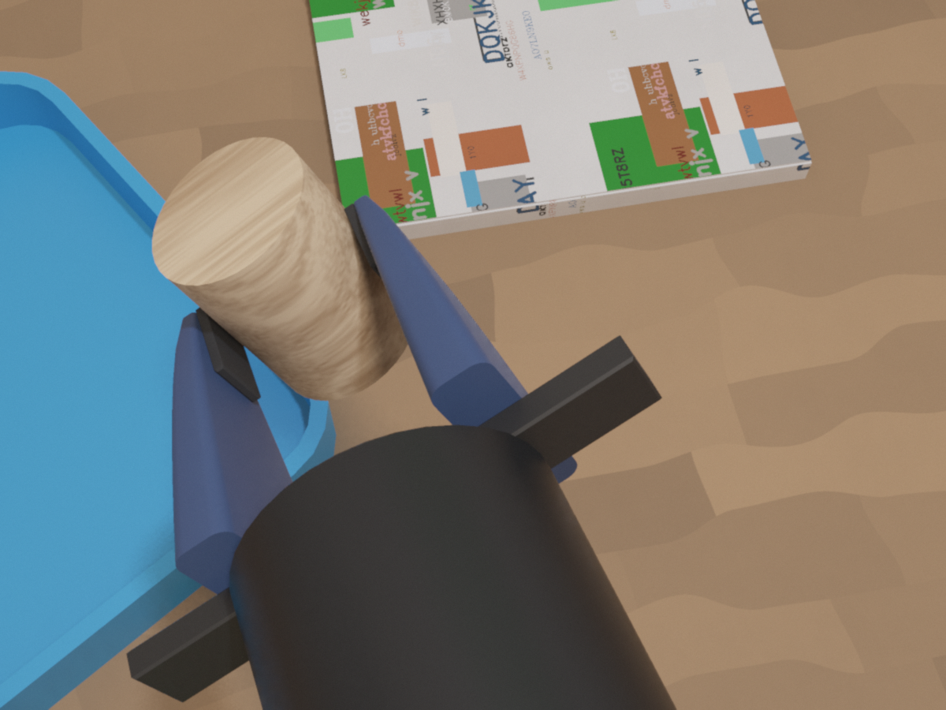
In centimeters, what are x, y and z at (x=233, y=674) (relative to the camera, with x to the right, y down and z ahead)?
(-9.1, 12.1, 48.4)

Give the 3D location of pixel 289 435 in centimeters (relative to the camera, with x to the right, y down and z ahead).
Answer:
(-7.5, 3.3, 52.4)

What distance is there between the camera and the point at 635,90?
0.588m

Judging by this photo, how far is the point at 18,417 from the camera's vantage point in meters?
0.527

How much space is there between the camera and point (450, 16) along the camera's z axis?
1.990ft

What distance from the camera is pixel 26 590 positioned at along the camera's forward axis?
1.625 feet

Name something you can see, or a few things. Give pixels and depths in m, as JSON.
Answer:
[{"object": "cylinder", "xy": [279, 268], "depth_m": 0.241}]

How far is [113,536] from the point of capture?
505 mm

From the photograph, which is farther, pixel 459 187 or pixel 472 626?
pixel 459 187

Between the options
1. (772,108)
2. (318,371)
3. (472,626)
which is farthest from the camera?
(772,108)

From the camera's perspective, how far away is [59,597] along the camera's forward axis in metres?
0.494

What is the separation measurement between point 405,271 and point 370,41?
39.5 centimetres

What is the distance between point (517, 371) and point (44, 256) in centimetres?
21.3

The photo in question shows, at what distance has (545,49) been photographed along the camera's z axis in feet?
1.962

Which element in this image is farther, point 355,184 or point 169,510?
point 355,184

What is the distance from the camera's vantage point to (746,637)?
1.612 ft

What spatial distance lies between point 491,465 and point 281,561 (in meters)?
0.035

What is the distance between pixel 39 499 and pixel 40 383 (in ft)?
0.170
